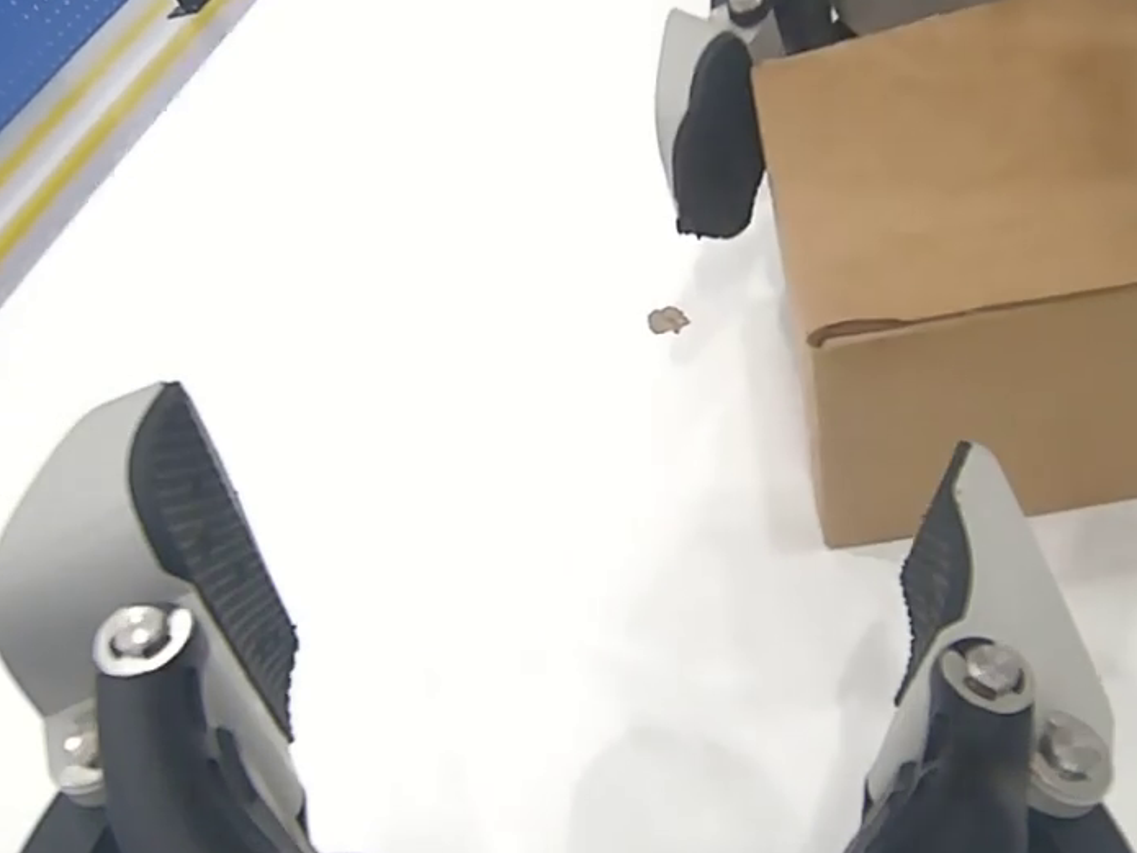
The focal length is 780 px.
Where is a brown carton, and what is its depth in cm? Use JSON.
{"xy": [1038, 248], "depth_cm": 12.4}
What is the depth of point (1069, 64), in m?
0.143
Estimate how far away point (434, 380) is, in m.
0.267
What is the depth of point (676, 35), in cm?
17.9
